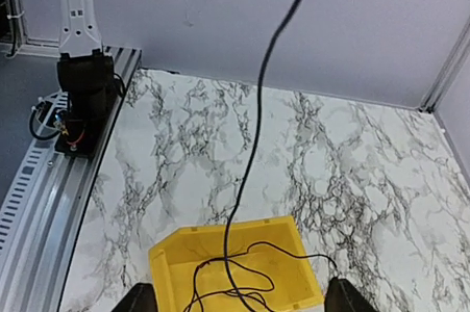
<question>What's the along-axis gap between the gripper tips and the yellow bin at <175, 258>?</question>
<answer>24.0 centimetres</answer>
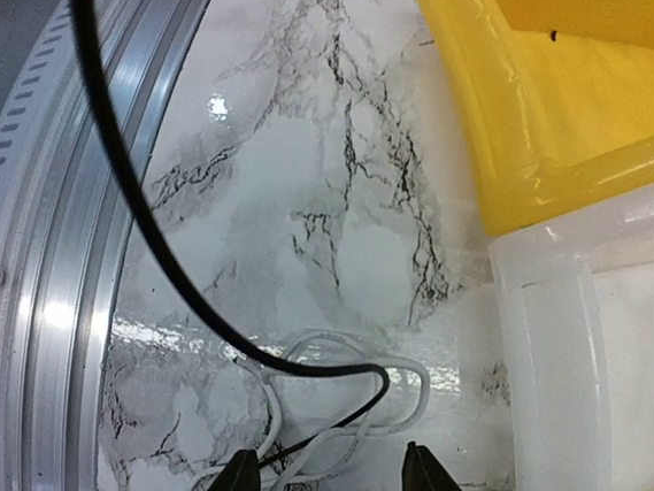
<question>What's the along-axis gap between the gripper tips and the white bin at <551, 263>?</question>
<answer>2.2 centimetres</answer>
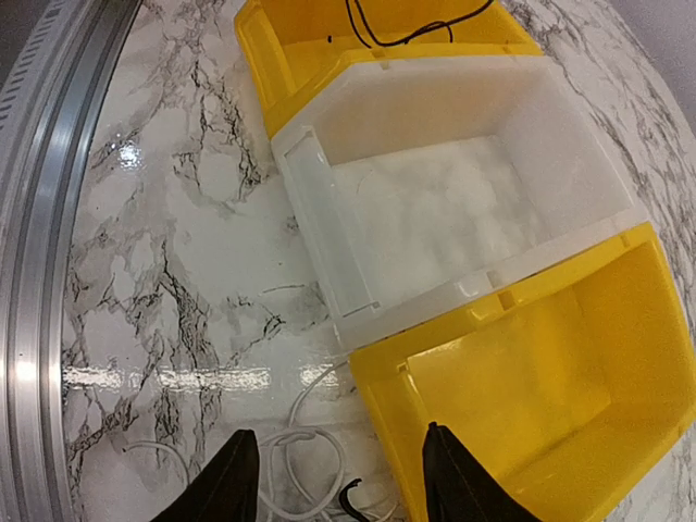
<question>What's the along-axis gap between the gripper tips and the white bin at <446, 178>?</question>
<answer>17.6 centimetres</answer>
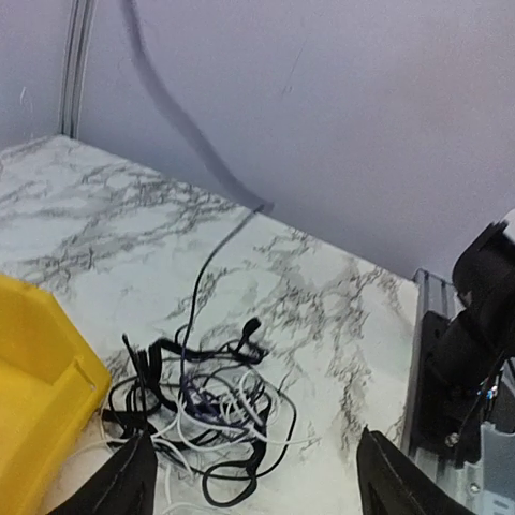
<question>What's the along-axis gap between the gripper tips and the yellow bin at <4, 381>?</question>
<answer>8.5 centimetres</answer>
